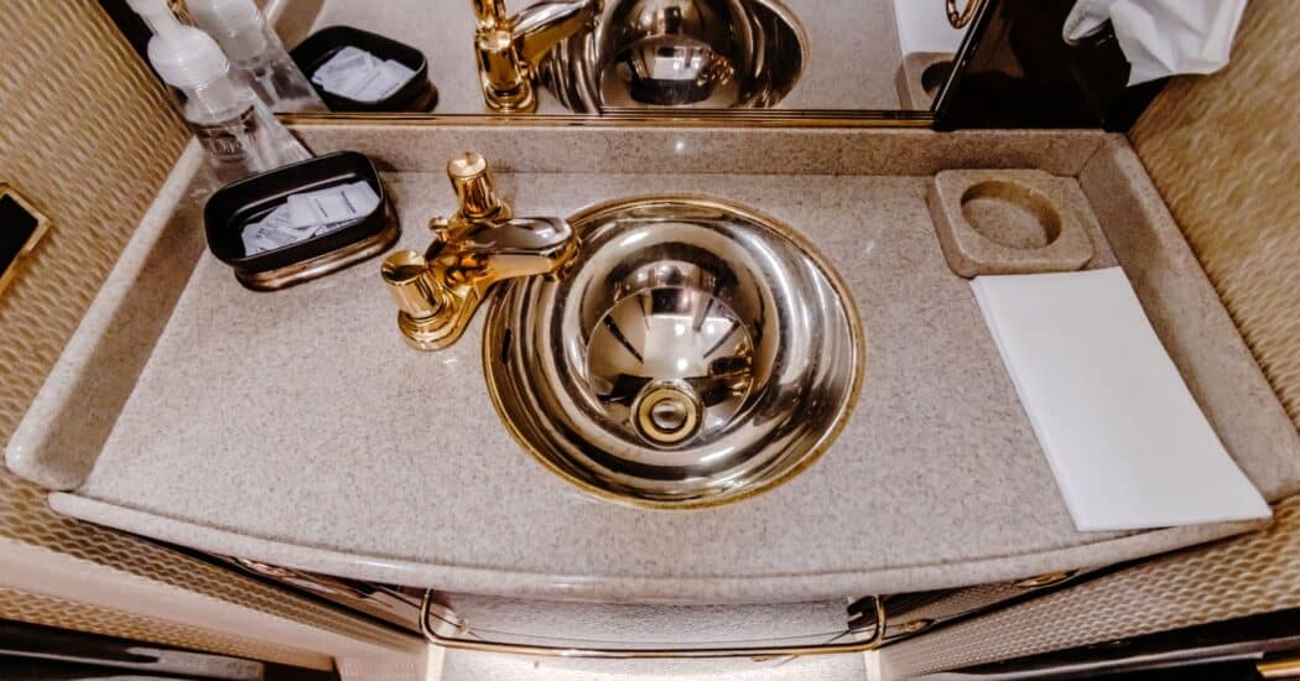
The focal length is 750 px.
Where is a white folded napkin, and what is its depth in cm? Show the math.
Location: (1112, 403)
Endpoints: (1010, 276), (1200, 523)
Span in pixels = √((1200 - 1010)² + (523 - 276)²) = 312 px
Physical span ≈ 19.0 cm
Distance = focal length · physical span / span in pixels = 750 · 19.0 / 312 = 45.7 cm
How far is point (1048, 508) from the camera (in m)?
0.433
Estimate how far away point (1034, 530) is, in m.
0.426
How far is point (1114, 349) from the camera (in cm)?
47.8
